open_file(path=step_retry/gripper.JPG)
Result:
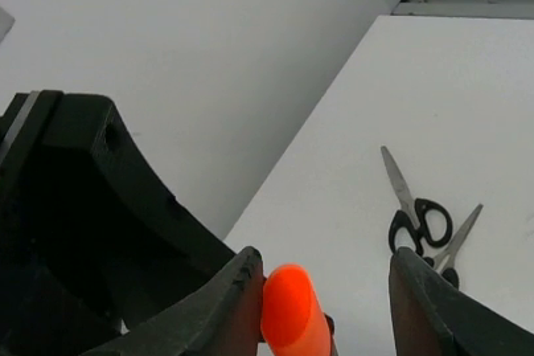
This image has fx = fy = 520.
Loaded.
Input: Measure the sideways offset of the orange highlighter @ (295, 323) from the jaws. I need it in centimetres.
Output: Left by 0.8cm
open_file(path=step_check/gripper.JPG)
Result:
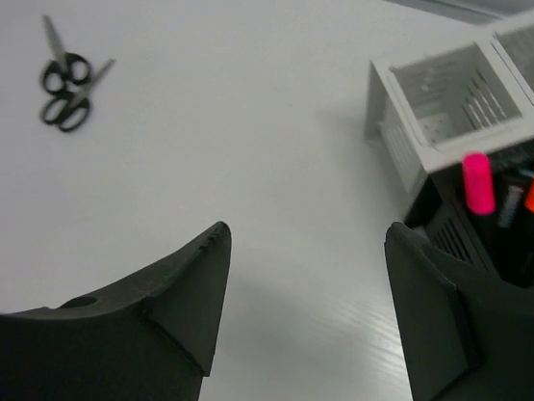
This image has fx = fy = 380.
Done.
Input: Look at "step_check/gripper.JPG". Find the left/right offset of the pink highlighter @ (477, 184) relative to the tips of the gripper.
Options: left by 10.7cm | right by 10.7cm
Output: right by 10.7cm
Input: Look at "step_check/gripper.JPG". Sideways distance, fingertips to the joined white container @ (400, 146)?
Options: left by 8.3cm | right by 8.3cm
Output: right by 8.3cm
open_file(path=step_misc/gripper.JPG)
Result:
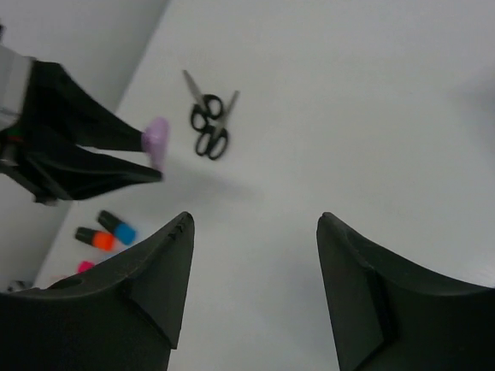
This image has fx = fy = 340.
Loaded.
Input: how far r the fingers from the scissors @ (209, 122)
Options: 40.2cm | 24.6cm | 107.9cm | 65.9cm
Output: 40.2cm
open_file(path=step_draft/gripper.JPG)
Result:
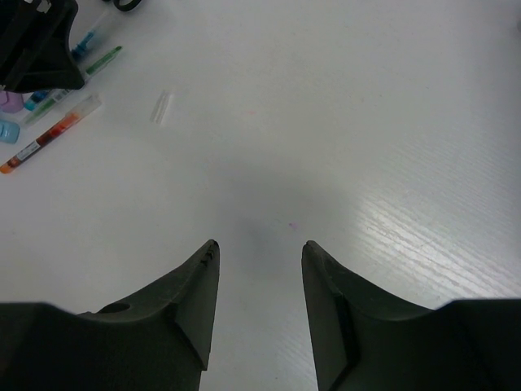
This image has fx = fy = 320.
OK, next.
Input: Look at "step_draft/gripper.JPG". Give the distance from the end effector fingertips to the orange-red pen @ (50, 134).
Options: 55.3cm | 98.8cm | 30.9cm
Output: 30.9cm
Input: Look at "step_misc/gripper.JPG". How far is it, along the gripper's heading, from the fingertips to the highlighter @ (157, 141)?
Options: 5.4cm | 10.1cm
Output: 10.1cm
